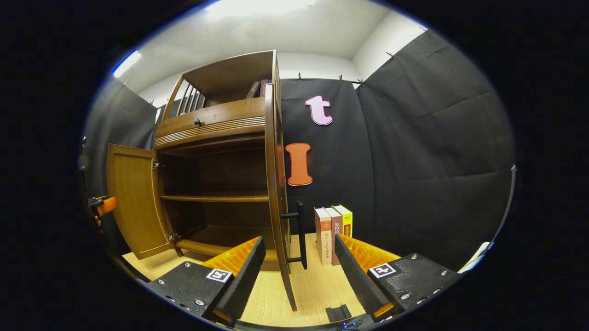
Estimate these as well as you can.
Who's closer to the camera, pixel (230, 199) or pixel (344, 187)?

Pixel (230, 199).

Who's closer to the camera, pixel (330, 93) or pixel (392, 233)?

Pixel (392, 233).

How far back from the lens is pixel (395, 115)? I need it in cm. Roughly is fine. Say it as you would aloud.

Eighty centimetres.

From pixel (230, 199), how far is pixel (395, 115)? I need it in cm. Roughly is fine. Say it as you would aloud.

One hundred thirteen centimetres.

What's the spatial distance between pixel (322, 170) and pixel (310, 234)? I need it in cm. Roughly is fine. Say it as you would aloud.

Fifty-three centimetres.

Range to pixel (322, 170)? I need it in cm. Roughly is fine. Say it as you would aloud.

One hundred four centimetres.

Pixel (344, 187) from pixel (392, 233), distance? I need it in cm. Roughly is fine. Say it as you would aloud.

Fifty-four centimetres.

